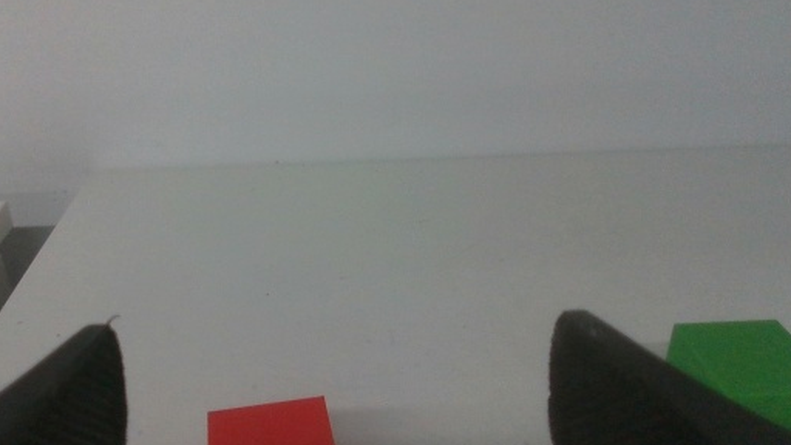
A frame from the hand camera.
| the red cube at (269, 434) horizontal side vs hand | Left. |
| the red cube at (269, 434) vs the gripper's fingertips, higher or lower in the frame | Lower. |
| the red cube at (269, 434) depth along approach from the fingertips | 0.12m. |
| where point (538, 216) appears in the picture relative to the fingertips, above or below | Above. |
